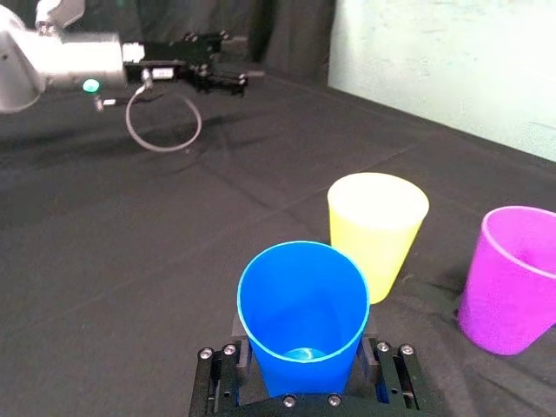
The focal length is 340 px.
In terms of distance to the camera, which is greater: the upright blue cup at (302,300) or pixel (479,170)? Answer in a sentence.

It would be pixel (479,170).

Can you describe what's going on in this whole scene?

Three colourful cups, one blue, one yellow and one magenta, are gathered toward the right side of the view, with the blue one between the black fingers of the gripper at the bottom. They are over a surface covered in dark cloth, with a pale panel behind on the right. Another robot arm, silvery with a black gripper and a looping cable, reaches in from the upper left.

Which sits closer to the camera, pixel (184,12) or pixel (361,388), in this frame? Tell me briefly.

Looks like pixel (361,388).

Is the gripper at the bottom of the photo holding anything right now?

Yes, a blue cup appears to be held between its black fingers.

